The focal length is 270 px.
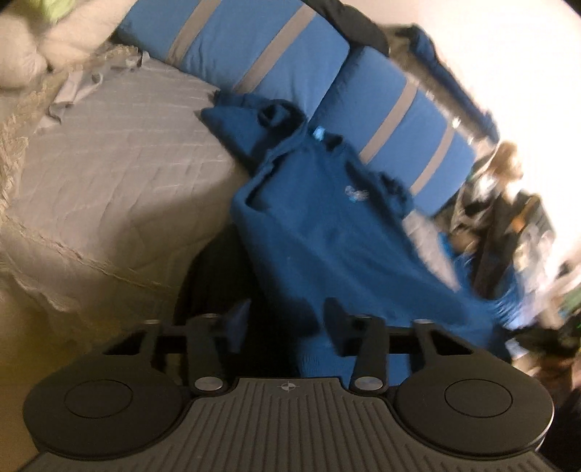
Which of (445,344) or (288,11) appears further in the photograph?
(288,11)

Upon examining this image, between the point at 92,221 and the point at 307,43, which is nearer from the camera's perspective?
the point at 92,221

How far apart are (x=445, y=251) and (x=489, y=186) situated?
0.344 m

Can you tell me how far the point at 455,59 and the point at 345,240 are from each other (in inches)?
39.12

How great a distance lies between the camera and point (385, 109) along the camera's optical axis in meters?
0.636

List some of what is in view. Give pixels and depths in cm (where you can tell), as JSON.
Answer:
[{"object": "sweatshirt", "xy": [327, 232]}, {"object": "stuffed bear", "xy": [505, 163], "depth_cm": 90.4}]

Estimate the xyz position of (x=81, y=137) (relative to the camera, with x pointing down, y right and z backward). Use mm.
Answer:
(-139, -274, -256)

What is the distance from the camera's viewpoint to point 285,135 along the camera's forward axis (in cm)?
49.8

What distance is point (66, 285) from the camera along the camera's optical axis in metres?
0.172

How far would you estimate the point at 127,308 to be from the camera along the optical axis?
199mm

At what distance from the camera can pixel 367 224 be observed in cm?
54.8

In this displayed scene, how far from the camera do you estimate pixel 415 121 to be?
662 millimetres

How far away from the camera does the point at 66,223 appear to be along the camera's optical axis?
199mm

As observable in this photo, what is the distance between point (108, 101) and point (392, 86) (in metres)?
0.681

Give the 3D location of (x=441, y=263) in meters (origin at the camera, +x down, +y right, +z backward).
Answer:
(0.063, 0.464, -0.715)

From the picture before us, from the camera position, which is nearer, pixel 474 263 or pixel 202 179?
pixel 202 179

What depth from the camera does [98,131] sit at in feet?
0.918

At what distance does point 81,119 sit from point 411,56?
34.29 inches
